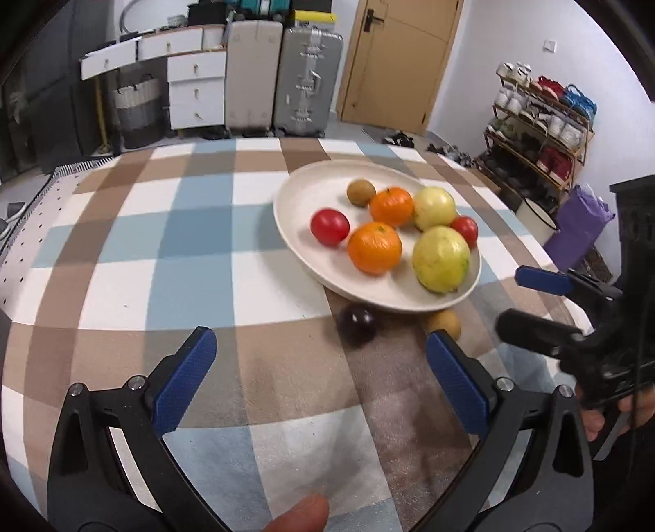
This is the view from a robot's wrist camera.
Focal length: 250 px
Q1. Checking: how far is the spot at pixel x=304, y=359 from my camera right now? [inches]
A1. I'd estimate 6.7 inches.

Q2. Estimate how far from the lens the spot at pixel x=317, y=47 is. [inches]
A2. It's about 46.2 inches away.

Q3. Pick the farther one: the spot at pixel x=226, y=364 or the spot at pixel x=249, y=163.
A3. Probably the spot at pixel x=249, y=163.

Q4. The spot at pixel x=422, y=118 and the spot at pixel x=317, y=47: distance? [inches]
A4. Roughly 63.1 inches in a straight line.

